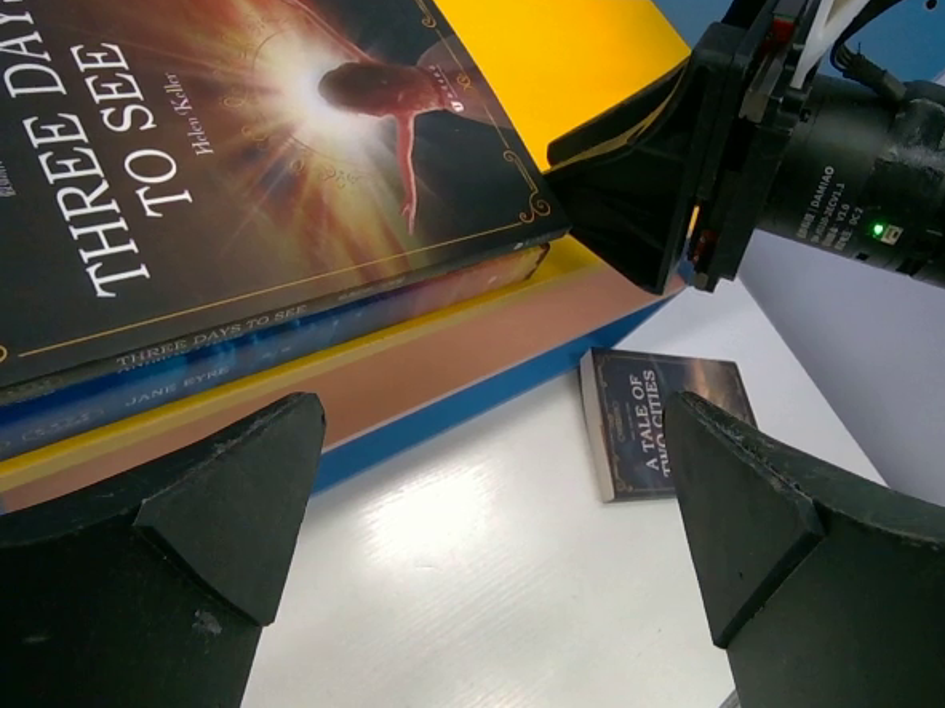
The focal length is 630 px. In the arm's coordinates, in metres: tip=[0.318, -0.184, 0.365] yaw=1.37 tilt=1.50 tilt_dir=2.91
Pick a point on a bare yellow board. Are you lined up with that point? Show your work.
Bare yellow board: at (563, 56)
Spot straight below the gripper: (442, 456)
Gap right in the picture ≈ 0.074 m
Gap up in the picture ≈ 0.296 m
Picture right, in the arm's axes = (cos(yaw), sin(yaw)) = (cos(1.37), sin(1.37)) = (0.199, 0.980)
Picture up, in the arm's axes = (-sin(yaw), cos(yaw)) = (-0.980, 0.199)
Move = gap right × picture right + gap up × picture up = 0.074 × (0.199, 0.980) + 0.296 × (-0.980, 0.199) = (-0.275, 0.131) m
Goal = tip + move = (0.318, -0.184) + (-0.275, 0.131) = (0.043, -0.053) m
Length of the move = √((-0.275)² + 0.131²) = 0.305 m
Lined up (within 0.02 m)? 0.305 ≥ 0.02, so no
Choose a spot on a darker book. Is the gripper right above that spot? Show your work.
Darker book: at (250, 144)
Spot straight below the gripper: (442, 456)
Gap right in the picture ≈ -0.072 m
Gap up in the picture ≈ 0.087 m
Picture right, in the arm's axes = (cos(yaw), sin(yaw)) = (cos(1.37), sin(1.37)) = (0.199, 0.980)
Picture up, in the arm's axes = (-sin(yaw), cos(yaw)) = (-0.980, 0.199)
Move = gap right × picture right + gap up × picture up = -0.072 × (0.199, 0.980) + 0.087 × (-0.980, 0.199) = (-0.100, -0.053) m
Goal = tip + move = (0.318, -0.184) + (-0.100, -0.053) = (0.218, -0.237) m
Length of the move = √((-0.100)² + (-0.053)²) = 0.113 m
Lined up (within 0.02 m)? 0.113 ≥ 0.02, so no
